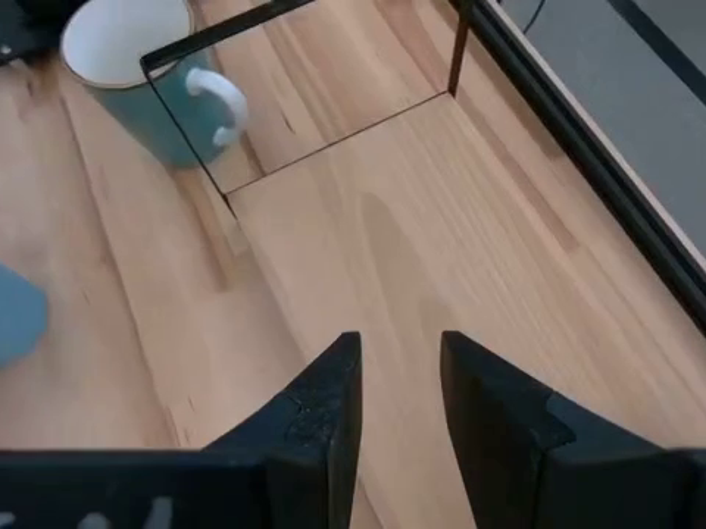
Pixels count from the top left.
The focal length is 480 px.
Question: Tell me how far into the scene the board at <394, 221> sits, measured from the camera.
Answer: approximately 35.3 cm

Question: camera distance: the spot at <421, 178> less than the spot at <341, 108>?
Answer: yes

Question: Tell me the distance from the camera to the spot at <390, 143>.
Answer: approximately 37.7 cm

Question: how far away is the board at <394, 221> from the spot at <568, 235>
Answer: approximately 14.8 cm

